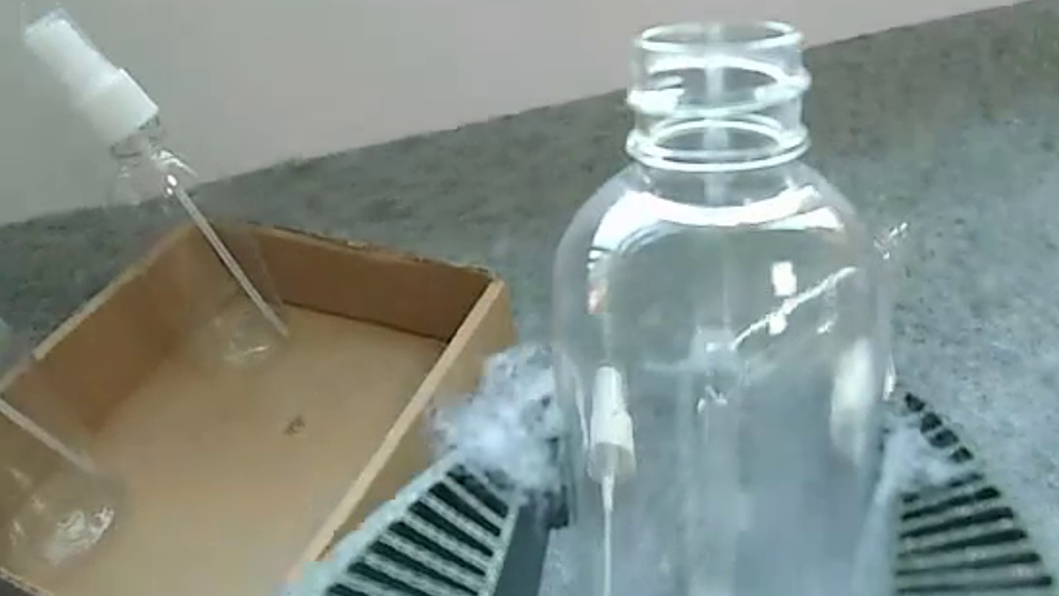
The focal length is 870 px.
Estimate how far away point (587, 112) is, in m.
0.482
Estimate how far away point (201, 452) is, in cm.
32.4
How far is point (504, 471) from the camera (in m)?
0.115
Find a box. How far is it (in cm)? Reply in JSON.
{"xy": [249, 467], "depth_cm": 31.7}
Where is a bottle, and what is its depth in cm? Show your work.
Position in the image: (720, 292)
Edges: (558, 384), (884, 384)
Size in the image = 884 - 558 = 326 px
Actual size ≈ 4.3 cm
Depth = focal length · actual size / size in the image = 870 · 4.3 / 326 = 11.5 cm
